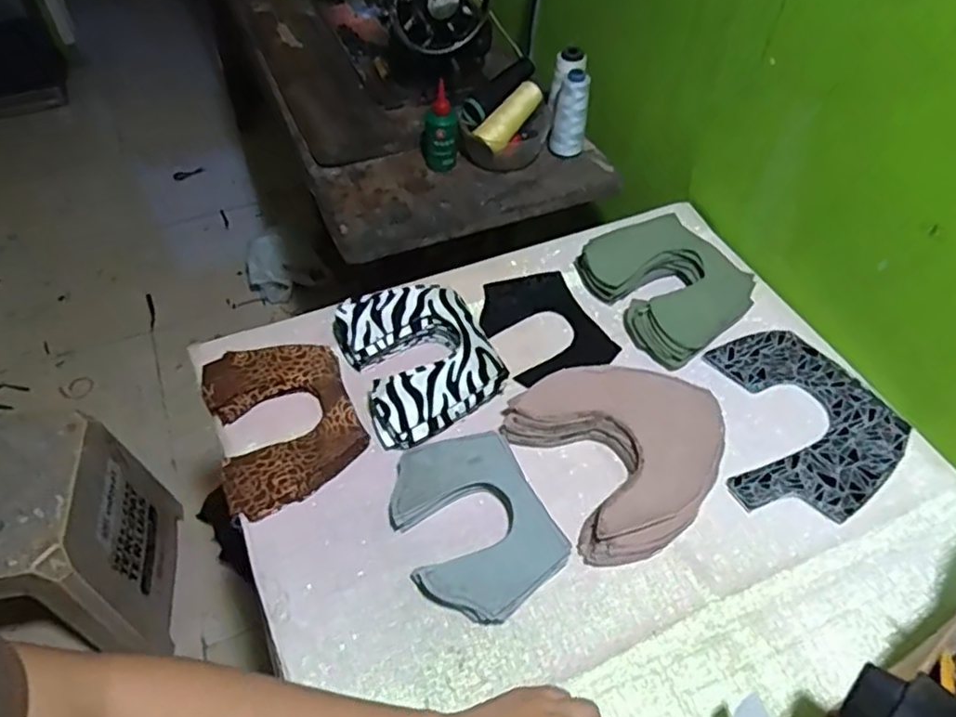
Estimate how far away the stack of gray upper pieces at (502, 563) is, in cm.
56.9
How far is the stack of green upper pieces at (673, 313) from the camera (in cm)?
73.1
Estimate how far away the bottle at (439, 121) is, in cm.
88.9
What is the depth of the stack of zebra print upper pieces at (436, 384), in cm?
67.8
